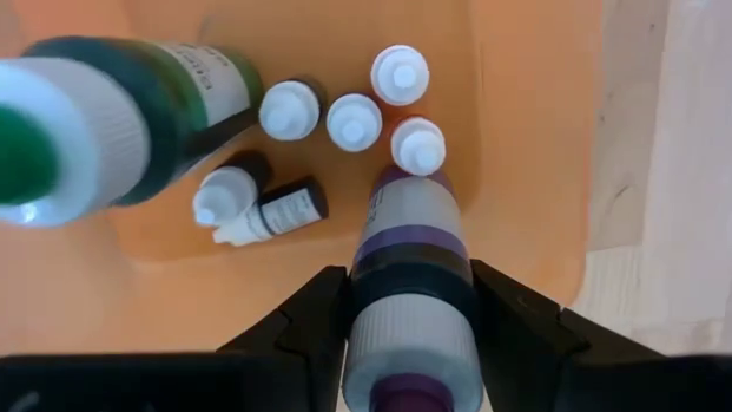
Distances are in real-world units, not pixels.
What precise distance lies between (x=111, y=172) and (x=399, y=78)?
2.84 inches

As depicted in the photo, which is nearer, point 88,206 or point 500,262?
point 88,206

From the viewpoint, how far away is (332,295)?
80 mm

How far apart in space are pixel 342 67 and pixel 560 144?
92mm

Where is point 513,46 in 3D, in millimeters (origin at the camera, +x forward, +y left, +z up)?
(140, -54, 59)

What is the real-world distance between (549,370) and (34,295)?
219 mm

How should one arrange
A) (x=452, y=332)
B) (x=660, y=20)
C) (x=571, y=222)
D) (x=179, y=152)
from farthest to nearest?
(x=571, y=222) > (x=660, y=20) > (x=179, y=152) > (x=452, y=332)

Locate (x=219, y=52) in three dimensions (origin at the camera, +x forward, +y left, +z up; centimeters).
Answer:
(12.7, 4.8, 5.1)

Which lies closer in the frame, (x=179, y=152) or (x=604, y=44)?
(x=179, y=152)

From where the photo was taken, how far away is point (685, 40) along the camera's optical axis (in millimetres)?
140

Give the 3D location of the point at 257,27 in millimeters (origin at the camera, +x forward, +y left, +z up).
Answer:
(136, 39, 63)

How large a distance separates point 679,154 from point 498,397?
0.463ft

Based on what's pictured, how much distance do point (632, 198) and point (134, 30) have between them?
0.683 ft

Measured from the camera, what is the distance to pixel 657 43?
0.14m

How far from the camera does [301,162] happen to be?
0.15 metres

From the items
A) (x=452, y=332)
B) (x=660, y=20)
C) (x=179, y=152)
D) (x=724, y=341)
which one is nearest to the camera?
(x=452, y=332)

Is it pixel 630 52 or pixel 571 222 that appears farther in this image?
pixel 571 222

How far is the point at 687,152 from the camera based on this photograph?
156 millimetres

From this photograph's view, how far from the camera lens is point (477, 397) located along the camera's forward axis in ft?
0.21

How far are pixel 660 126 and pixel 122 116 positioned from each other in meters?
0.18

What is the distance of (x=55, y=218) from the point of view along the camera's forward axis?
0.221 feet

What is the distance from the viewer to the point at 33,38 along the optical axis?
136 millimetres

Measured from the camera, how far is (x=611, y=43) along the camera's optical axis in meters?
0.14
